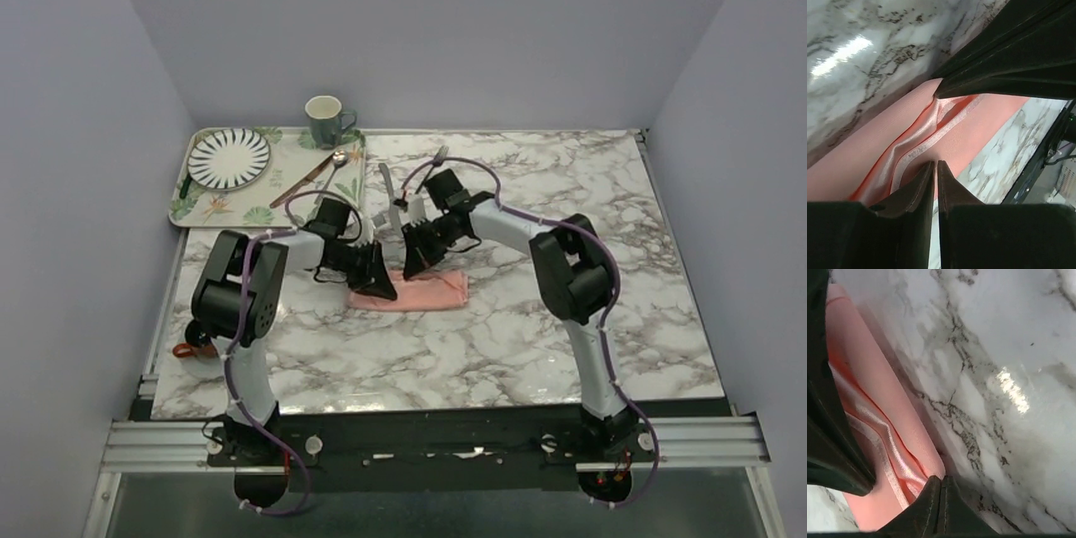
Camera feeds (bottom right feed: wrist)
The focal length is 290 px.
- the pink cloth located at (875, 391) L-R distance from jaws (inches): left: 1.4
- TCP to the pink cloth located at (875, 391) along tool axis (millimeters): 38
